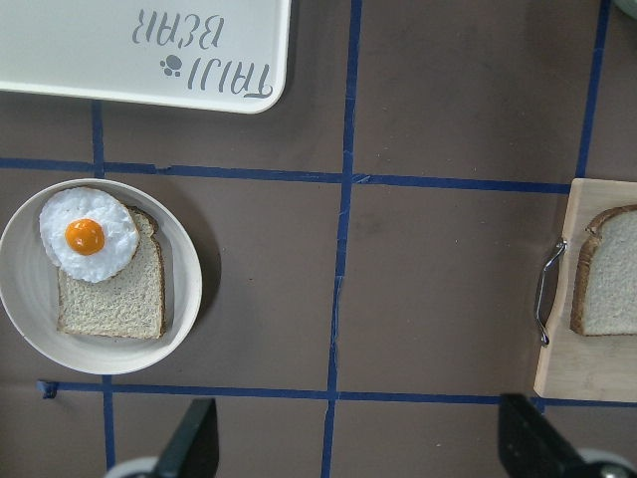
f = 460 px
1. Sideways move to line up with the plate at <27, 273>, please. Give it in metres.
That's 0.308 metres left.
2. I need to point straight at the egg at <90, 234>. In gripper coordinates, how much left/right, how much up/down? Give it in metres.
Shift 0.229 metres left and 0.037 metres up.
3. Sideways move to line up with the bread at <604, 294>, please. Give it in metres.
That's 0.276 metres right.
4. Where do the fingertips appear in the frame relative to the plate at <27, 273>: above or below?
The fingertips appear below the plate at <27, 273> in the frame.
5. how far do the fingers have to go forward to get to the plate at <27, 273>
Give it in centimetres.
Looks like 30.4 centimetres.
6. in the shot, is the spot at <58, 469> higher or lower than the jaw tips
In the shot, the spot at <58, 469> appears lower than the jaw tips.
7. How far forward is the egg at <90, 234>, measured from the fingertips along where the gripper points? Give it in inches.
10.9 inches or so.
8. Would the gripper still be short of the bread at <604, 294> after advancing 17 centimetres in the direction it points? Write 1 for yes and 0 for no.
1
